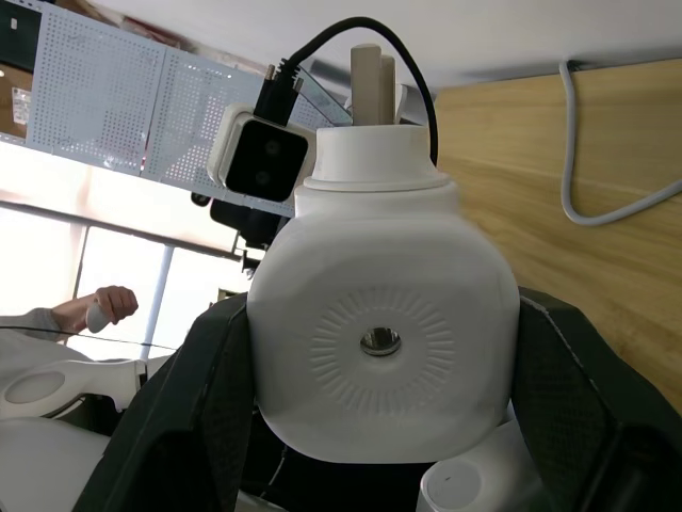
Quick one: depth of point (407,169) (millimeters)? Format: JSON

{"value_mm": 86}

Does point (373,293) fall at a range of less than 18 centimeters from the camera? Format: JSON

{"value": true}

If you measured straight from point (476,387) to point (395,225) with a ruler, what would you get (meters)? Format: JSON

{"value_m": 0.039}

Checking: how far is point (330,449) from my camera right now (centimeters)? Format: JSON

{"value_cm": 9.3}

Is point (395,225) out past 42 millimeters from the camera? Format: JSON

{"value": true}

